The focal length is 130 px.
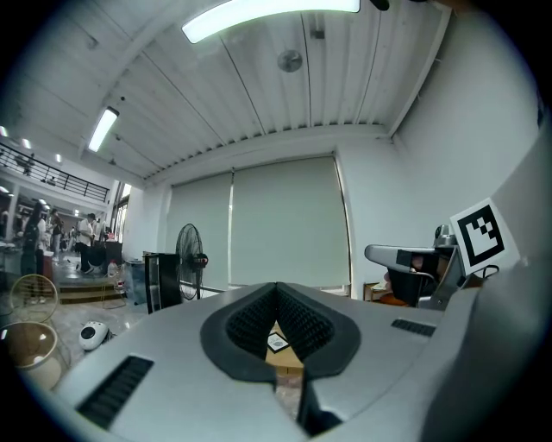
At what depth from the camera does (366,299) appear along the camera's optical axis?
52.37 inches

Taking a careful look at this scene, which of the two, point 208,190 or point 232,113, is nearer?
point 232,113

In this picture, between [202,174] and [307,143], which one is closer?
[307,143]

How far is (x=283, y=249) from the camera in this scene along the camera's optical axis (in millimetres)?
1932

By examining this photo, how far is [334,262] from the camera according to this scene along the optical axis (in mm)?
1741

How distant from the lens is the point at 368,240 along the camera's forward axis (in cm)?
150.6

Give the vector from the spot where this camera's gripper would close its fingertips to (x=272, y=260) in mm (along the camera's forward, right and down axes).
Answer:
(1821, -67, 607)

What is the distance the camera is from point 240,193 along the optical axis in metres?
2.294

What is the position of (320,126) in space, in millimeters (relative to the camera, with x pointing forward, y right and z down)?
(1892, 751, -1534)

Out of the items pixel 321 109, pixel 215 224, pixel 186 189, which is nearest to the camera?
pixel 321 109

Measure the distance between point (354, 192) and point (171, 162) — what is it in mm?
3715

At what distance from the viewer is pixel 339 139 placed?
187.8cm

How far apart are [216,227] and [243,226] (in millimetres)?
565

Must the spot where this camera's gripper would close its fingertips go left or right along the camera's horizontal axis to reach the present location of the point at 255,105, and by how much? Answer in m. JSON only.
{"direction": "left", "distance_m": 0.294}

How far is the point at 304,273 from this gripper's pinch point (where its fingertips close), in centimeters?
189.5

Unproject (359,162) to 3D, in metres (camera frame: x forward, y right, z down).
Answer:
(1.744, 1.291, -0.843)

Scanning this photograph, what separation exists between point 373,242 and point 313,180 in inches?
50.68

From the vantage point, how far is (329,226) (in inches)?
73.23

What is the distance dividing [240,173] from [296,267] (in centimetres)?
194.7

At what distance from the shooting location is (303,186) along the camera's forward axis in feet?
6.802

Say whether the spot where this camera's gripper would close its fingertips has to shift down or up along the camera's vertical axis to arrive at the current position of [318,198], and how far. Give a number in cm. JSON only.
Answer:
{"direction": "up", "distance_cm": 35.0}

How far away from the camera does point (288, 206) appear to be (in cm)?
205.2

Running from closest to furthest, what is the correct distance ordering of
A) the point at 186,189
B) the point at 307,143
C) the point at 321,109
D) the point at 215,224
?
the point at 321,109, the point at 307,143, the point at 215,224, the point at 186,189

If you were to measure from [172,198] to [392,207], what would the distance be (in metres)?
4.376

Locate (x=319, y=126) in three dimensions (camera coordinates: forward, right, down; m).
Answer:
(1.896, 0.737, -1.535)

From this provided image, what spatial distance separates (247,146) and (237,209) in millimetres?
1127
